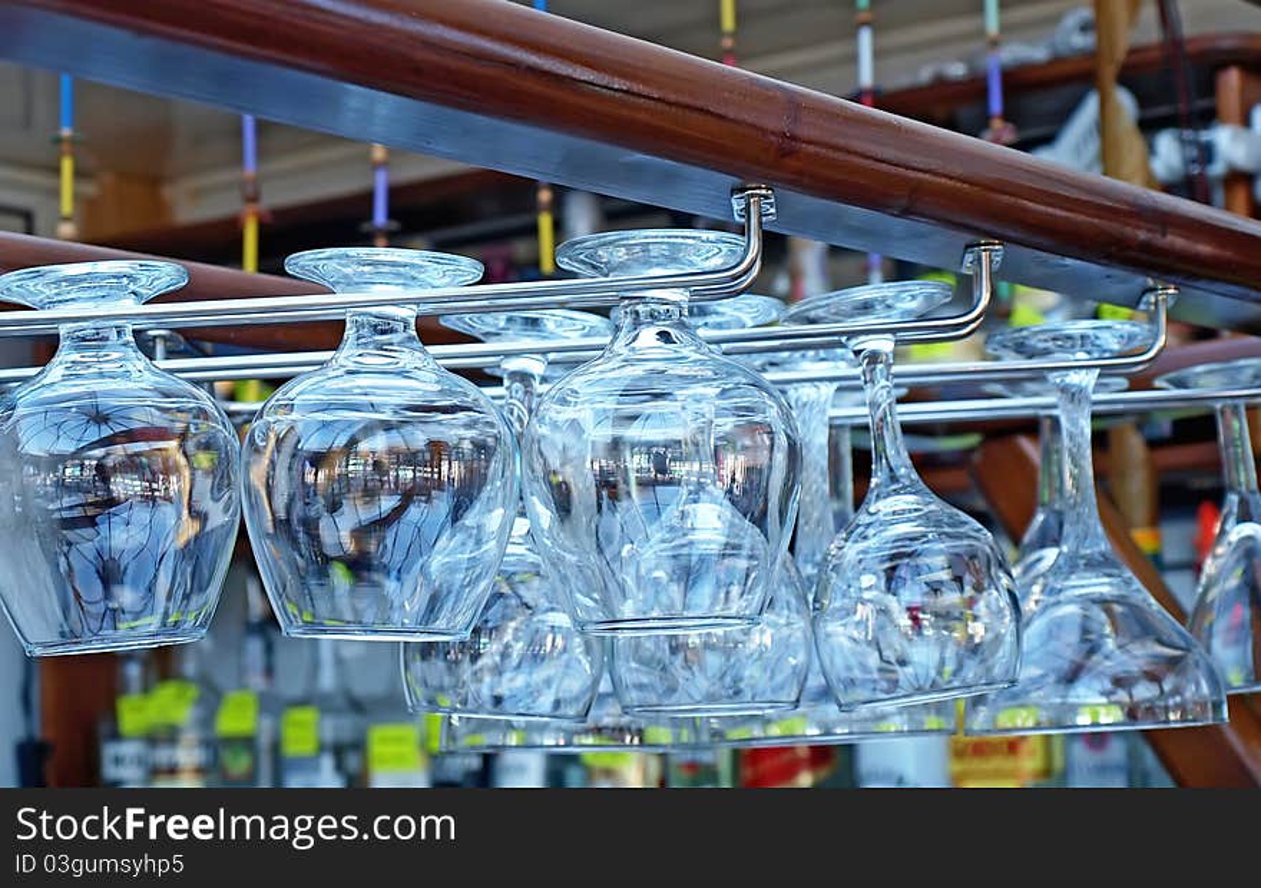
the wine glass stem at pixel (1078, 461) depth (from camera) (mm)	1206
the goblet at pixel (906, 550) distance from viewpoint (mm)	1095
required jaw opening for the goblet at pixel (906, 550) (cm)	6.5
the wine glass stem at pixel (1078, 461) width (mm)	12
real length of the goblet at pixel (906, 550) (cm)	16.2
